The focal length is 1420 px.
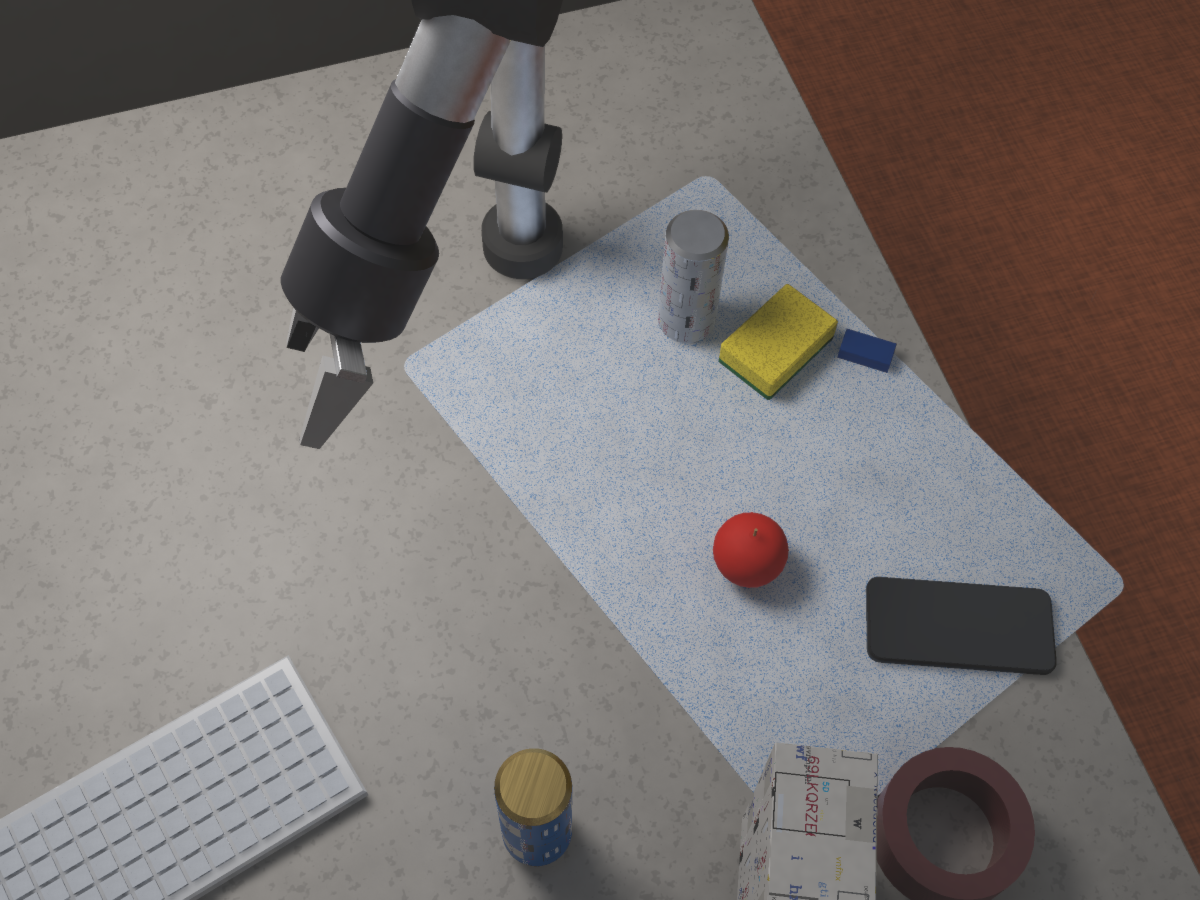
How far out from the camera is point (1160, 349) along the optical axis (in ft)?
6.630

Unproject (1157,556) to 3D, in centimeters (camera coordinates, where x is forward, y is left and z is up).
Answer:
(186.6, -73.4, -14.0)

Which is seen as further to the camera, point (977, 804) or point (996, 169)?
point (996, 169)

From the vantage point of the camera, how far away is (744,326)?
126.2 centimetres

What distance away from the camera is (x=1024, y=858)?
102.5 cm

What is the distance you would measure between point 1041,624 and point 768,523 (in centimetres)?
23.9

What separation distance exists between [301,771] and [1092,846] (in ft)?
1.986

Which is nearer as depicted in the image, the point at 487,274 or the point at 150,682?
the point at 150,682

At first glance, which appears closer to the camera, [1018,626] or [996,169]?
[1018,626]

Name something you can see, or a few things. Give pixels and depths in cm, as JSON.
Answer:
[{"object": "sponge", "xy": [777, 341], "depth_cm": 125.6}, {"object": "block", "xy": [867, 350], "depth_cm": 127.1}]

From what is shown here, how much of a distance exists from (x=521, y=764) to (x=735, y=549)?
0.884 ft

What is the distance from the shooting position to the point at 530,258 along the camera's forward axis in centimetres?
128.9

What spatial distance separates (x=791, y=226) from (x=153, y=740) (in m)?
0.734

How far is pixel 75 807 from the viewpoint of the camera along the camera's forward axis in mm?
1062

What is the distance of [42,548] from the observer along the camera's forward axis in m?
1.181

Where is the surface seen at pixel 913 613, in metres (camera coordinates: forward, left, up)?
(1.157, -0.256, -0.134)

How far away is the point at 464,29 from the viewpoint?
2.227 feet

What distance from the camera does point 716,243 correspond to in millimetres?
1176
